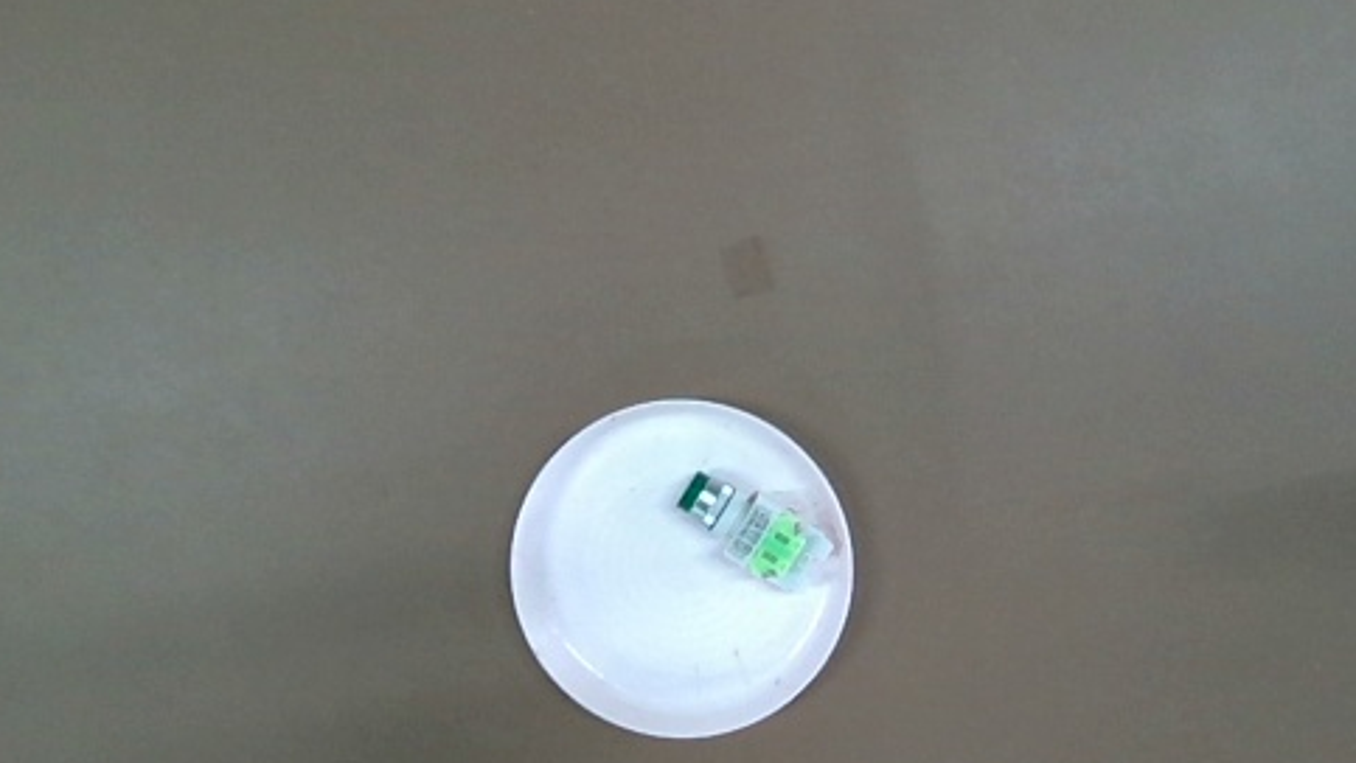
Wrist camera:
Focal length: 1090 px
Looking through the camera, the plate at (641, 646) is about 60.7 cm away.
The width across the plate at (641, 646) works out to 18.5 cm.
